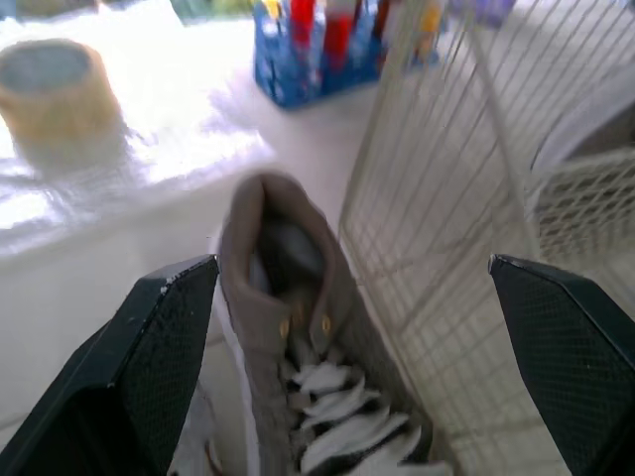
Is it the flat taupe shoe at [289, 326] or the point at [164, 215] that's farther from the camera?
point at [164, 215]
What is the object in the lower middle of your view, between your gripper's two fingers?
It is a greyish-brown shoe with pale laces.
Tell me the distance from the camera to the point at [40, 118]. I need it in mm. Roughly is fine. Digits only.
309
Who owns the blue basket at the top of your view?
I can't tell who owns the blue basket from the photo.
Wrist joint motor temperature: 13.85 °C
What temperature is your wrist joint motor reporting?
My wrist joint motor is reporting 13.85 °C.
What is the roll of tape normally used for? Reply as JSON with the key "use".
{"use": "sticking or sealing things together"}
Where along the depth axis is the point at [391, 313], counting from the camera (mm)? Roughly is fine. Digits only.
277
